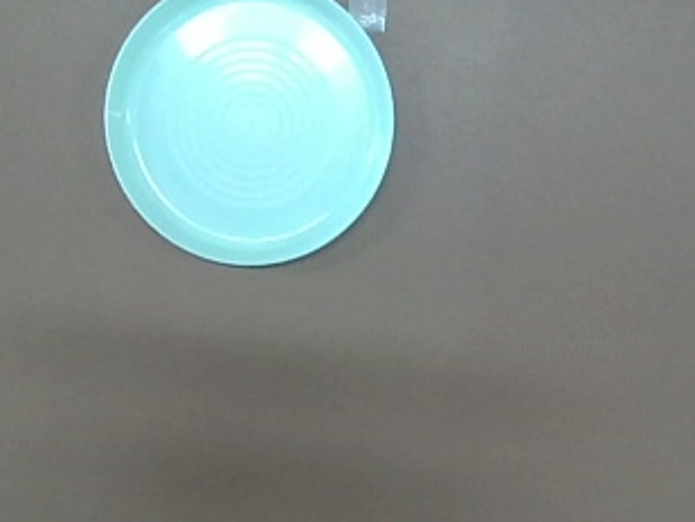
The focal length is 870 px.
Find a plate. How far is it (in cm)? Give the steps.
Pixel: (246, 102)
Endpoints: (106, 118), (392, 118)
Size in pixels = 392 - 106 = 286 px
Real size ≈ 18.3 cm
Distance = focal length × real size / size in pixels = 870 × 18.3 / 286 = 55.7 cm
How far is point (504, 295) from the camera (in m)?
0.583
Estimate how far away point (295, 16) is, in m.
0.556
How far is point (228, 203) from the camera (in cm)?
57.3
